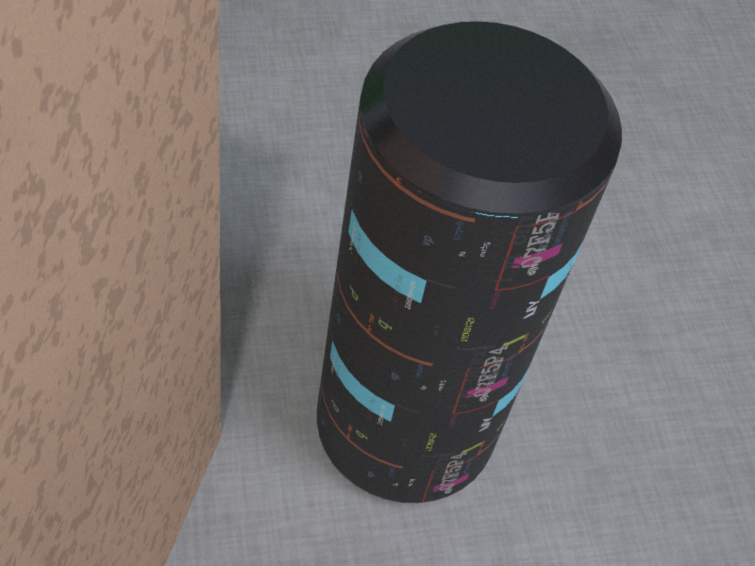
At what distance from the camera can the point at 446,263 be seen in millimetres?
215

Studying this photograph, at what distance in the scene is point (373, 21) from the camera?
1.399 ft

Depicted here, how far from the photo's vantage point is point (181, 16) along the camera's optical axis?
0.169 metres

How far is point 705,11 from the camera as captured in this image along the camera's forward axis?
0.454m

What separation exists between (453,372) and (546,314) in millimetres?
25

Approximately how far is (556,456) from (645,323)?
6.1cm

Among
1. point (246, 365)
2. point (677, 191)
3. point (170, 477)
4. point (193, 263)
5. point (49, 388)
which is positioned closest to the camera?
point (49, 388)

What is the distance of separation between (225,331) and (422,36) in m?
0.141

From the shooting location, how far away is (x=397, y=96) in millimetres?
210

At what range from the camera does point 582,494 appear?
0.314 meters

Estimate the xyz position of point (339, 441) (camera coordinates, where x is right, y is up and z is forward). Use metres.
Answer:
(-0.010, -0.043, 0.294)

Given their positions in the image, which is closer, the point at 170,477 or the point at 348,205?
the point at 348,205

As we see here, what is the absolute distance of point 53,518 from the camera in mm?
182

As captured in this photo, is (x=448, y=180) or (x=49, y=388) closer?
(x=49, y=388)

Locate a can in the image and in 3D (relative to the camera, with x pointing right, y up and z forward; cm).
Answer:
[455, 247], at (1.5, 0.7, 21.0)

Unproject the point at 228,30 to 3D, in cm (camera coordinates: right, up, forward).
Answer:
(-5.7, 9.7, 41.4)

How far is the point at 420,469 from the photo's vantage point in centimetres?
28.5

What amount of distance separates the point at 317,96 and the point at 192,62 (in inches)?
8.64
